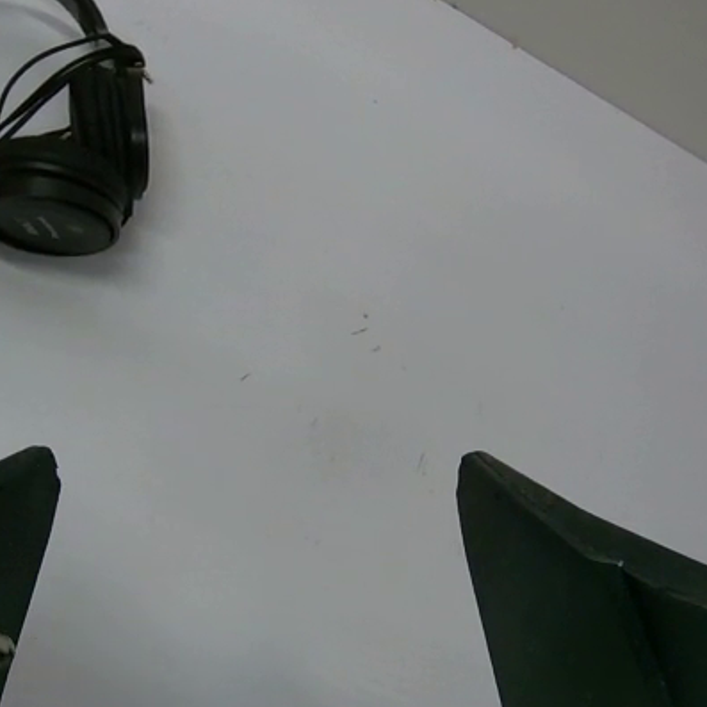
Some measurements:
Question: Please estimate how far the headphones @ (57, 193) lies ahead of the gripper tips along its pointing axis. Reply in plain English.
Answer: The headphones: 18.1 cm.

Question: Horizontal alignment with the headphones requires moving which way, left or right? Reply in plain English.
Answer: Left, that's it.

